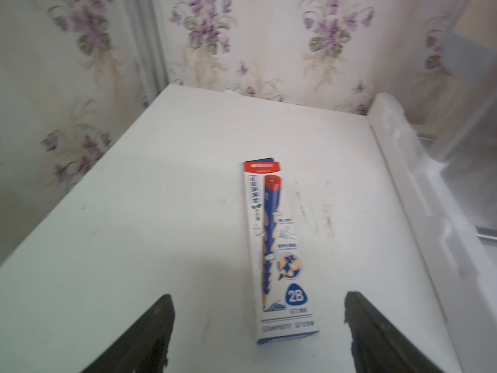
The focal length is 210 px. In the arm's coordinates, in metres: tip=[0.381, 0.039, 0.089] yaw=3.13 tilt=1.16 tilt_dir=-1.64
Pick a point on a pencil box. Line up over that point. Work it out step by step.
Pencil box: at (274, 245)
Spot straight below the gripper: (248, 329)
Error right in the picture ≈ 0.020 m
Error up in the picture ≈ 0.061 m
Picture right, in the arm's axes = (cos(yaw), sin(yaw)) = (cos(3.13), sin(3.13)) = (-1.000, 0.012)
Picture up, in the arm's axes = (-sin(yaw), cos(yaw)) = (-0.012, -1.000)
Move = error right × picture right + error up × picture up = 0.020 × (-1.000, 0.012) + 0.061 × (-0.012, -1.000) = (-0.021, -0.061) m
Goal = tip + move = (0.381, 0.039) + (-0.021, -0.061) = (0.360, -0.022) m
Length of the move = √((-0.021)² + (-0.061)²) = 0.065 m
Lined up already (within 0.02 m)? 0.065 ≥ 0.02, so no
